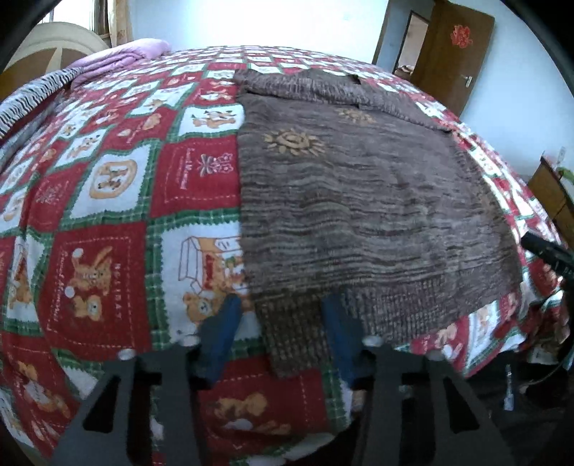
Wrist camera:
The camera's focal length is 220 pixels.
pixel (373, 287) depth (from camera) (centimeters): 12.9
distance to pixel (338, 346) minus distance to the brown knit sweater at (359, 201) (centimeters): -7.9
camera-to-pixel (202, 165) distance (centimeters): 16.2
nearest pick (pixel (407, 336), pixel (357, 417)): pixel (357, 417)
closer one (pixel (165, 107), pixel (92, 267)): pixel (92, 267)
